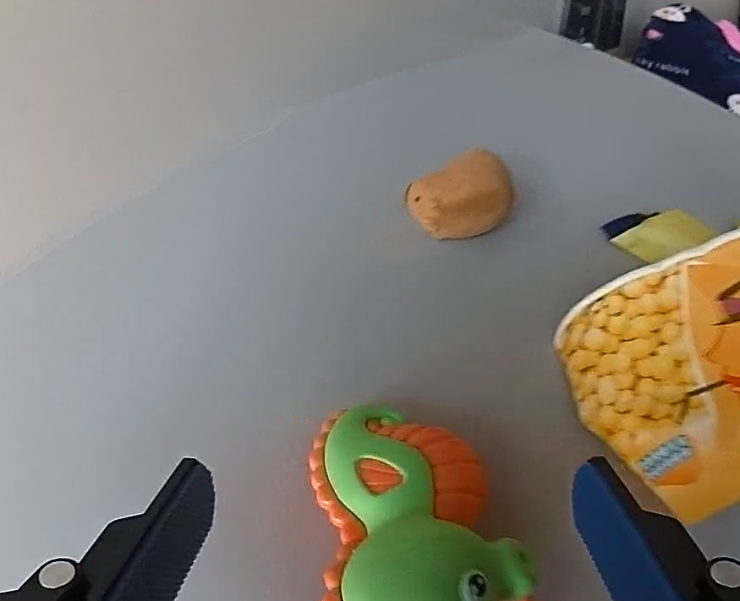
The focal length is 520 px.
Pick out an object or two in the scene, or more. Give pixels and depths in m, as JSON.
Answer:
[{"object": "grey table", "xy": [140, 276], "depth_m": 0.206}, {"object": "orange popcorn bag", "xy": [707, 369], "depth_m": 0.129}]

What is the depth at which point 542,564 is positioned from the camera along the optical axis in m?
0.13

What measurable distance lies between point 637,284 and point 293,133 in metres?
0.20

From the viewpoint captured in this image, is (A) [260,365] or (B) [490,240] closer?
(A) [260,365]

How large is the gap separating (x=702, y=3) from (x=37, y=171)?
124.1 centimetres

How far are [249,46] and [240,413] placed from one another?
0.20 metres

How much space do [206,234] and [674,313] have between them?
0.617 feet

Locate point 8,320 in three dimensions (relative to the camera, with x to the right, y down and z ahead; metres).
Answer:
(-0.160, 0.005, 0.190)

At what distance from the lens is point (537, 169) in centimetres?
26.3

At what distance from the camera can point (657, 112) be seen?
33.5cm

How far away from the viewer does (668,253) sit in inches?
7.67

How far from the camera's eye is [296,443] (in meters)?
0.15

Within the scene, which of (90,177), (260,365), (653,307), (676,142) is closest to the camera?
(653,307)

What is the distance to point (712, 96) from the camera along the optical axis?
48.5 centimetres

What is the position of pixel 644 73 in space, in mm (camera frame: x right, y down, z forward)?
(244, -211, 395)

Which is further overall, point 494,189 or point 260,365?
point 494,189

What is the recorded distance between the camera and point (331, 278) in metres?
0.20

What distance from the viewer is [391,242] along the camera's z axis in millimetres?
219
